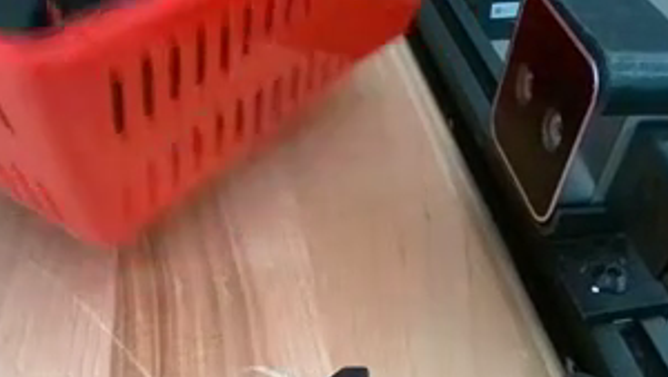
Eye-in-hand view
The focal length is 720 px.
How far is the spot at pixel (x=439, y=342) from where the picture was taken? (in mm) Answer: Looks like 175 millimeters.
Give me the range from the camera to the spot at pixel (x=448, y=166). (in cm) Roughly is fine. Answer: Maybe 23 centimeters.
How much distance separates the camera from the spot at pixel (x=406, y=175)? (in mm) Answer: Roughly 227 millimeters.
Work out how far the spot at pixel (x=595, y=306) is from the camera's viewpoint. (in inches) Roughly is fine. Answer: I'd say 7 inches.
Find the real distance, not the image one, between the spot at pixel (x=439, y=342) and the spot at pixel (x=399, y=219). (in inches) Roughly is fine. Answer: Around 2 inches, point to point.
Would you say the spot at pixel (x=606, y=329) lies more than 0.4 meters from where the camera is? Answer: no
